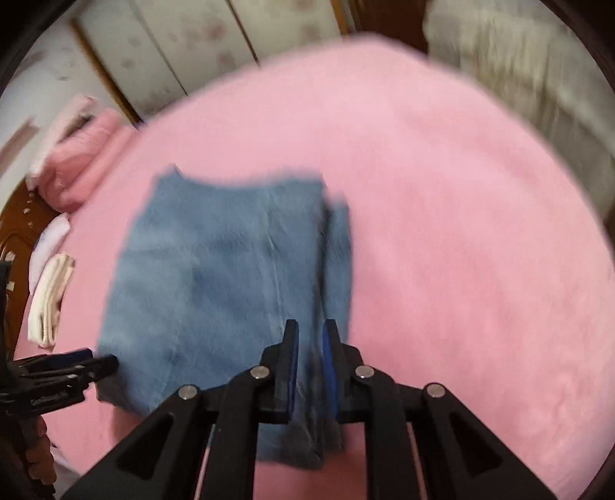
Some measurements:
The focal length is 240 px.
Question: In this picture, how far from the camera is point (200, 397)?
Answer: approximately 68 mm

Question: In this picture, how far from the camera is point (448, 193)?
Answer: approximately 179 mm

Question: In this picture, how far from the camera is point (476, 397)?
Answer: approximately 103 mm

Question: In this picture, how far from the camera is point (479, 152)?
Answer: approximately 187 mm

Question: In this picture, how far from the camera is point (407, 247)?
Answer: approximately 169 mm

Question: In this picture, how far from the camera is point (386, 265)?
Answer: approximately 168 mm

